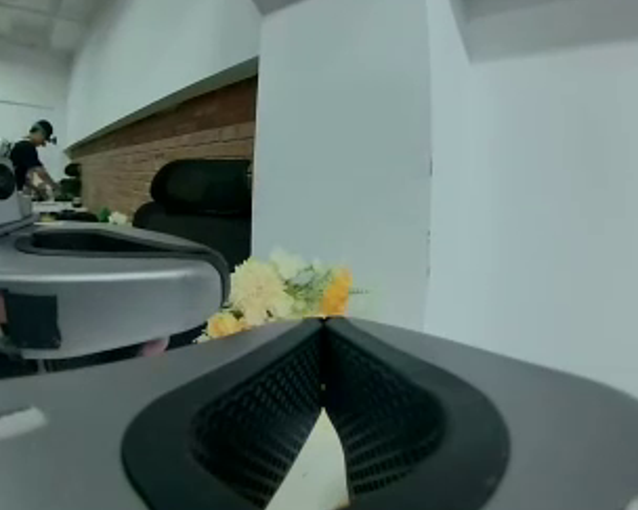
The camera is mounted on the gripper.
How far does the spot at pixel (162, 210) sit from the spot at pixel (101, 215)?
Options: 1357 mm | 632 mm
1357 mm
How far does the spot at pixel (332, 53) sit from the spot at pixel (414, 250)?
Options: 251 mm | 354 mm
354 mm
How far does the spot at pixel (288, 299) sit from the spot at pixel (416, 366)?
Options: 189 mm | 301 mm
301 mm
